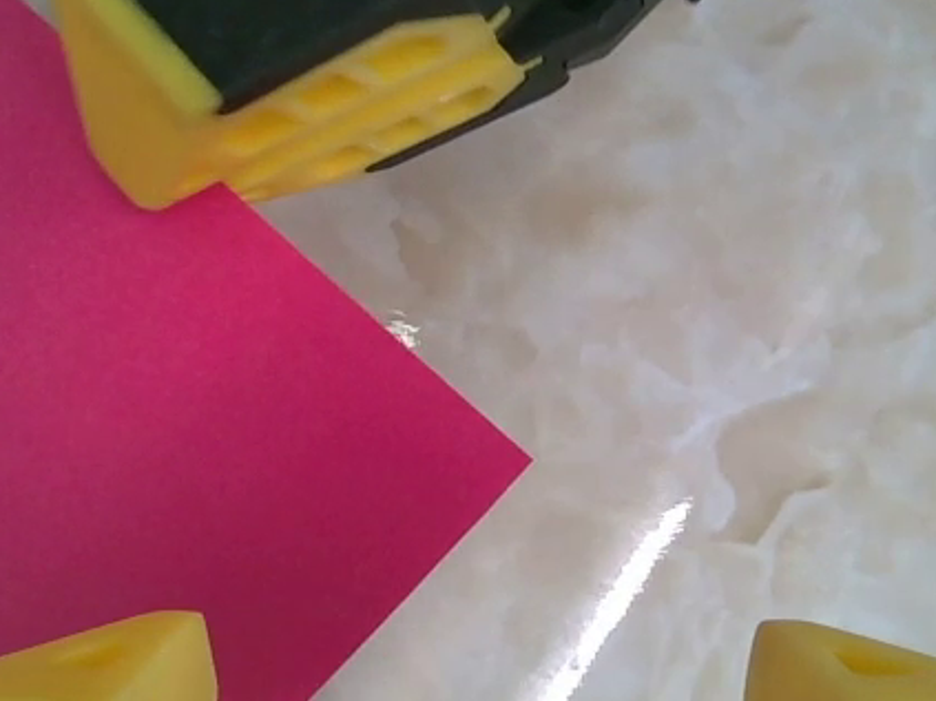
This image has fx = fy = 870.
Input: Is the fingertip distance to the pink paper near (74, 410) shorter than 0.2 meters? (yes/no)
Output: Yes
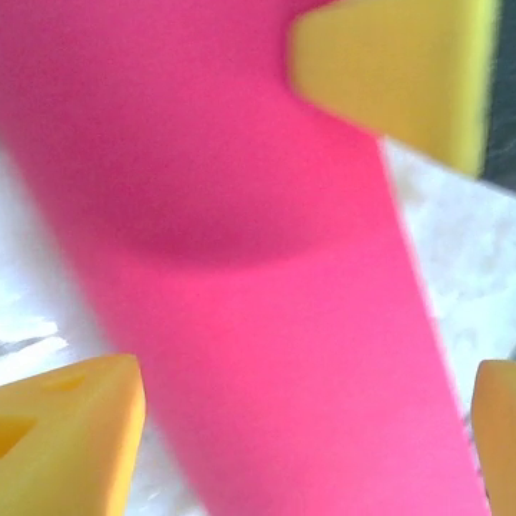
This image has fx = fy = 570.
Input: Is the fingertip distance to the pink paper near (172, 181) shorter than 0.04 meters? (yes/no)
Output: No
